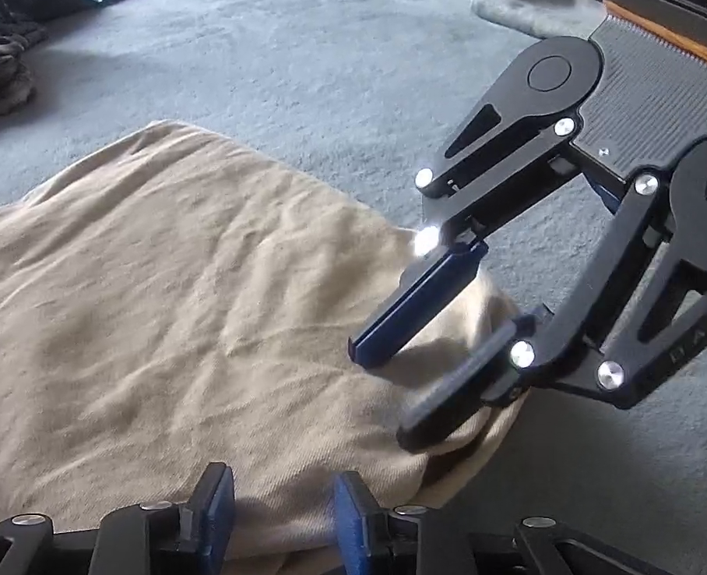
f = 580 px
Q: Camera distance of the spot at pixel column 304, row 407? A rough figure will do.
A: 188 millimetres
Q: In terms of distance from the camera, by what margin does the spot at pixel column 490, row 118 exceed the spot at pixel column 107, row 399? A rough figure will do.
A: 31 millimetres
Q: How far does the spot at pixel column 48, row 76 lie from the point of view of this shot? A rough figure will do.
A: 519 millimetres
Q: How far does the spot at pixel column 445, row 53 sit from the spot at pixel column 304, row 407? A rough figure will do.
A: 539 millimetres
